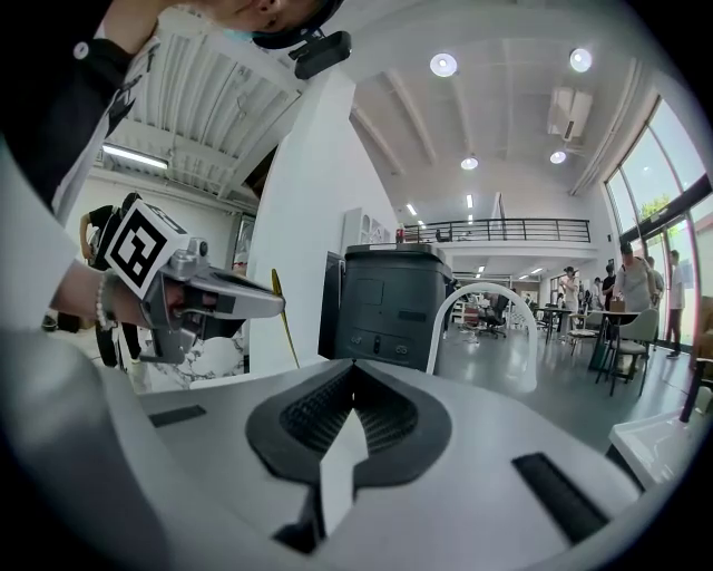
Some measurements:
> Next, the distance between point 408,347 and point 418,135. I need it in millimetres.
5570 millimetres.
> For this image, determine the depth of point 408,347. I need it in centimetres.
70.3 centimetres.
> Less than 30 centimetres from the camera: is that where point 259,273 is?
No.
